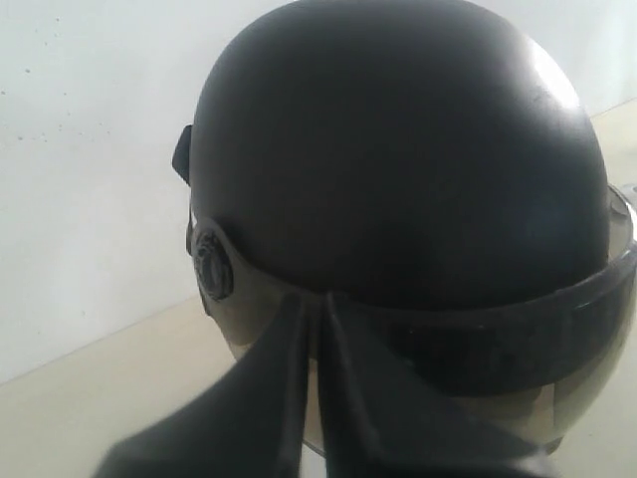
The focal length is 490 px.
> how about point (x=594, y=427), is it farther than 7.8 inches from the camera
Yes.
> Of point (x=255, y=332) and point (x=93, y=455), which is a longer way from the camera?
Point (x=93, y=455).
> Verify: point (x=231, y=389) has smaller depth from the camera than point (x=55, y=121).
Yes.
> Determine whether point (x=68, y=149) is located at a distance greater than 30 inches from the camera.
No.
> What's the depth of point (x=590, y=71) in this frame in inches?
43.8 inches.
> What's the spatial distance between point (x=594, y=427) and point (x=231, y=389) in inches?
18.2 inches.
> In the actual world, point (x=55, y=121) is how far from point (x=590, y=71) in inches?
43.1 inches.
